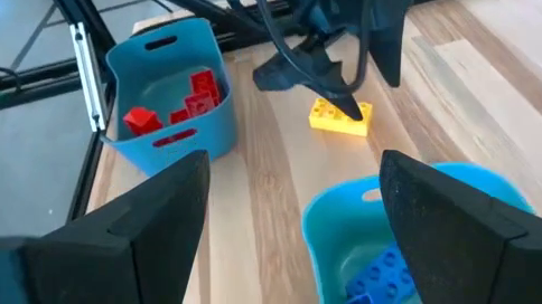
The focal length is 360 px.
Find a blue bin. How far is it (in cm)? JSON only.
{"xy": [153, 62], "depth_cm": 52.0}
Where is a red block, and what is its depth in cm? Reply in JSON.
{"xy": [141, 120], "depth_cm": 40.5}
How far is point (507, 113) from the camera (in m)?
0.377
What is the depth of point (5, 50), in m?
2.690
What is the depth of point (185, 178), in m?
0.084
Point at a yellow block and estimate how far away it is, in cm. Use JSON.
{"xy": [328, 119], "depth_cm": 40.0}
